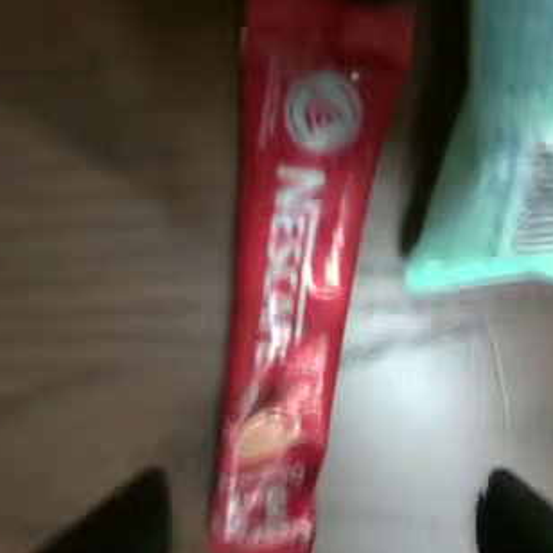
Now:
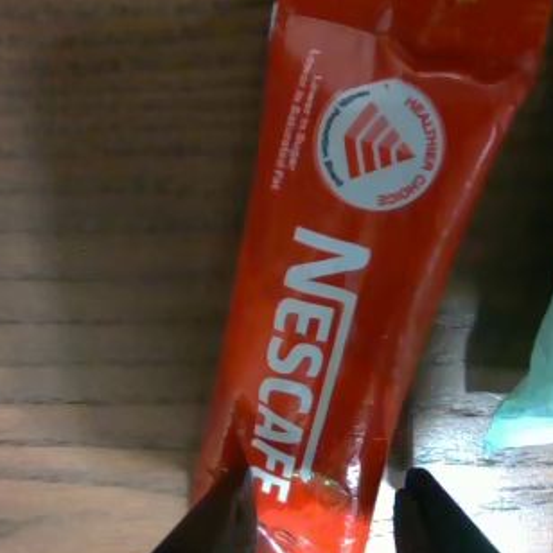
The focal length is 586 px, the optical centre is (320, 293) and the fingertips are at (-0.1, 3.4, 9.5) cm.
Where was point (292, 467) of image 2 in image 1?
[290, 330]
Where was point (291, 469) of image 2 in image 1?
[289, 331]
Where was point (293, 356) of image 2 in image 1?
[284, 251]
